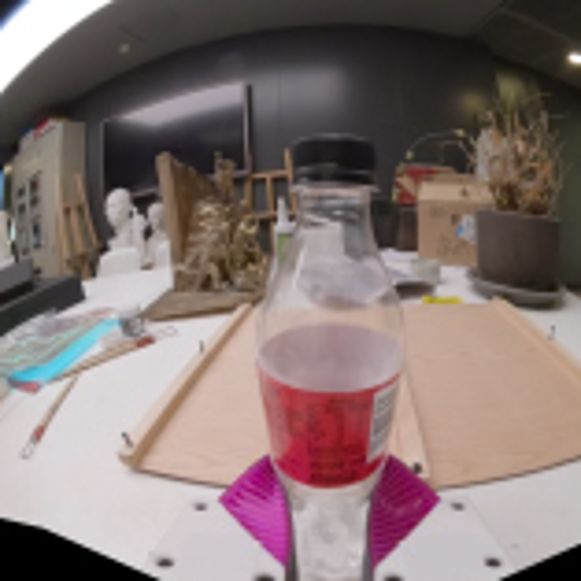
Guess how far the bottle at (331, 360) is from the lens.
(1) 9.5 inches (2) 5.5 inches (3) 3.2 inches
(3)
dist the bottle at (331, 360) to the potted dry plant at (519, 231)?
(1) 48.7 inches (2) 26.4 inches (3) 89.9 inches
(2)
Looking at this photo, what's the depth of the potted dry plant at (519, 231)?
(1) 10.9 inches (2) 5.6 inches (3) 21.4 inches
(3)
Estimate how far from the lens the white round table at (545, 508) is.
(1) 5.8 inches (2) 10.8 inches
(1)
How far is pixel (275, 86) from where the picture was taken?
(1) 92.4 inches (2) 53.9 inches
(1)
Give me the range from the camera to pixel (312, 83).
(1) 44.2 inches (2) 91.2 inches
(2)
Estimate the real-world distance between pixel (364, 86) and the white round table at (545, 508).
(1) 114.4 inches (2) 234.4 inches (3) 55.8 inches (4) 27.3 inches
(1)
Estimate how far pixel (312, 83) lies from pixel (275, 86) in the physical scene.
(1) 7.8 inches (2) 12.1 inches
(2)
